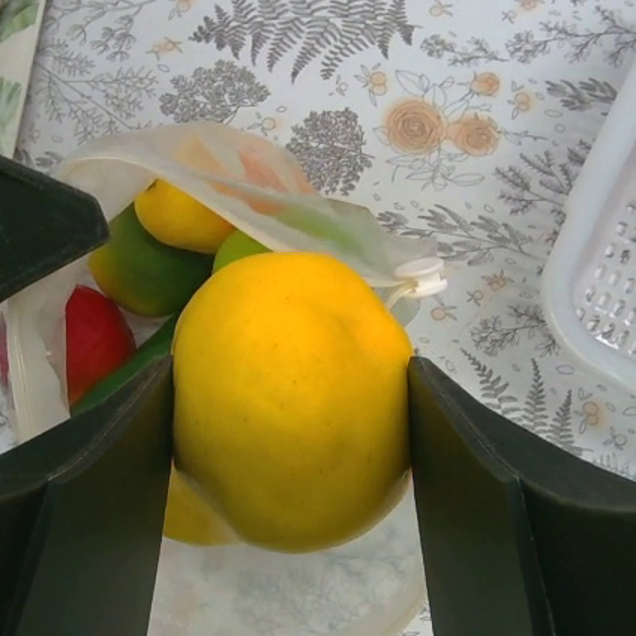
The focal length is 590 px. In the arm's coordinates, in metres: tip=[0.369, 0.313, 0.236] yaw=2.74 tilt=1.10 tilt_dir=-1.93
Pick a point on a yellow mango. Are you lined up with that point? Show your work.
Yellow mango: at (290, 411)
Going straight down, the gripper lands at: (295, 373)
Gap right in the image ~ 0.002 m
Gap up in the image ~ -0.011 m
Image right, in the arm's axes = (cos(yaw), sin(yaw)) = (cos(2.74), sin(2.74)) = (-0.920, 0.391)
Image up, in the arm's axes = (-sin(yaw), cos(yaw)) = (-0.391, -0.920)
Move = gap right * image right + gap up * image up = 0.002 * (-0.920, 0.391) + (-0.011) * (-0.391, -0.920) = (0.002, 0.011) m
Target = tip + move = (0.369, 0.313) + (0.002, 0.011) = (0.371, 0.324) m
Distance to move = sqrt(0.002**2 + 0.011**2) = 0.011 m
Lined up (within 0.02 m)? 0.011 < 0.02, so yes
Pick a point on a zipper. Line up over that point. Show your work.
Zipper: at (422, 279)
Going straight down, the gripper lands at: (295, 373)
Gap right in the image ~ 0.036 m
Gap up in the image ~ 0.031 m
Image right, in the arm's axes = (cos(yaw), sin(yaw)) = (cos(2.74), sin(2.74)) = (-0.920, 0.391)
Image up, in the arm's axes = (-sin(yaw), cos(yaw)) = (-0.391, -0.920)
Move = gap right * image right + gap up * image up = 0.036 * (-0.920, 0.391) + 0.031 * (-0.391, -0.920) = (-0.045, -0.014) m
Target = tip + move = (0.369, 0.313) + (-0.045, -0.014) = (0.324, 0.299) m
Distance to move = sqrt((-0.045)**2 + (-0.014)**2) = 0.047 m
Lined up before the move (within 0.02 m)? 0.047 >= 0.02, so no
